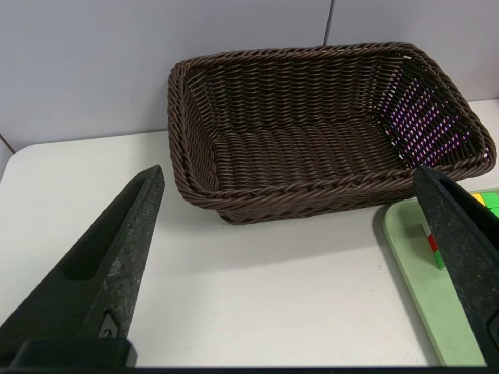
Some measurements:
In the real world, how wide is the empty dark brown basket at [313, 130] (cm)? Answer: 19.2
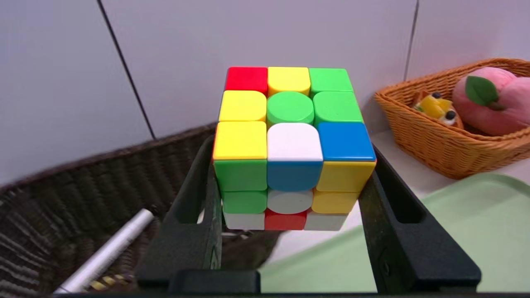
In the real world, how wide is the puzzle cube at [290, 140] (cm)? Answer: 5.5
